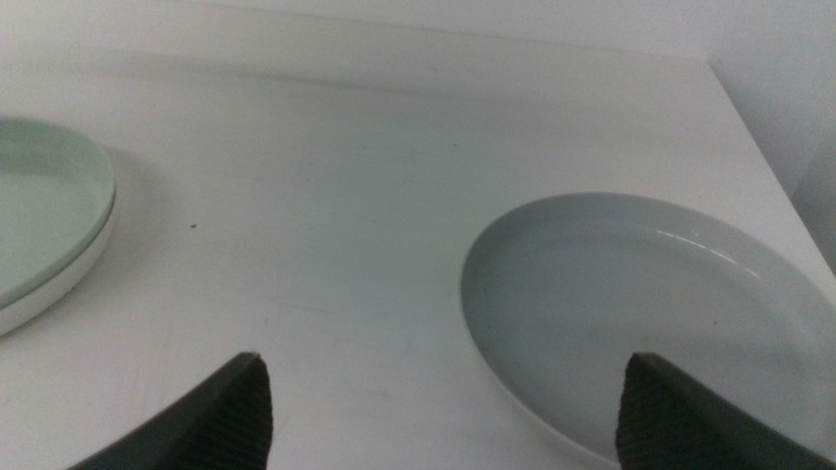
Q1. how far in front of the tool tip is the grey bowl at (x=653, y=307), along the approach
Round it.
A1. 18 centimetres.

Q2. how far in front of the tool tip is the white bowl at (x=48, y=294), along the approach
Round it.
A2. 16 centimetres.

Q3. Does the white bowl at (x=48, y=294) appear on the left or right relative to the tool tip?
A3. Left.

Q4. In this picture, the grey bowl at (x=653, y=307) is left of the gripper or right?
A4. Right.

